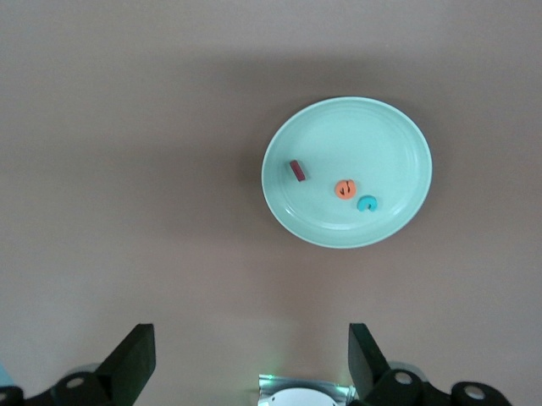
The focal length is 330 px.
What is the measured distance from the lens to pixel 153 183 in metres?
0.439

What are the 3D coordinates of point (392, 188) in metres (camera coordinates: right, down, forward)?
(0.147, -0.023, 0.405)

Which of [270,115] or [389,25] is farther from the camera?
[270,115]

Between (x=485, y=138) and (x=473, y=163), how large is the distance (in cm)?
3.1

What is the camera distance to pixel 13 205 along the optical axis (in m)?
0.481

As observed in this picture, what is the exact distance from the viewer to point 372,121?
36.6cm

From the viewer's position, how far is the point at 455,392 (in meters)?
0.097

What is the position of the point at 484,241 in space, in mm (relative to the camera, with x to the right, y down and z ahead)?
(284, 47, 438)

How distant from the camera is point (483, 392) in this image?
9.3cm

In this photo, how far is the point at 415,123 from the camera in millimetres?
368

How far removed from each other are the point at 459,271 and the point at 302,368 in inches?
13.13

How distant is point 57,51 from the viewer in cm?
36.4

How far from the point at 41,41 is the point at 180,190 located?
22.3cm

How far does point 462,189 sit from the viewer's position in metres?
0.403

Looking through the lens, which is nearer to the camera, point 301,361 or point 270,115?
point 270,115

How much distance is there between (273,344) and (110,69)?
0.494m

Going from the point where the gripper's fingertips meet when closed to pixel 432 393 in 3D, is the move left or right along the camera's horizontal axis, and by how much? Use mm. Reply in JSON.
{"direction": "right", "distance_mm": 60}

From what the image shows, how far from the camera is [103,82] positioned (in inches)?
14.84

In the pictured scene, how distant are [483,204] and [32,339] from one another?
2.708ft

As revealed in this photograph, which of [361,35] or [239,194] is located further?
[239,194]

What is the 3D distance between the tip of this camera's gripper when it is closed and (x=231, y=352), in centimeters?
49.6

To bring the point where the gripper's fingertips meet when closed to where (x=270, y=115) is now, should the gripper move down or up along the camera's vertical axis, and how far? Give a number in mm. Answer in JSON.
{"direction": "up", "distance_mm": 168}

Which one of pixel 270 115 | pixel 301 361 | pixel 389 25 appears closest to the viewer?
pixel 389 25

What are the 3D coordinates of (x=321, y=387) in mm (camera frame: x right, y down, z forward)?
(94, 356, 640)

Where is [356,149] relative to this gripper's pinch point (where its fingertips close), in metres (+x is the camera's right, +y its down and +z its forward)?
(0.107, -0.130, 0.222)

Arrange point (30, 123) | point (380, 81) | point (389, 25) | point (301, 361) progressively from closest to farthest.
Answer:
point (389, 25)
point (380, 81)
point (30, 123)
point (301, 361)

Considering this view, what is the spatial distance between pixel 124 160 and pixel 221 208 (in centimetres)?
14.0
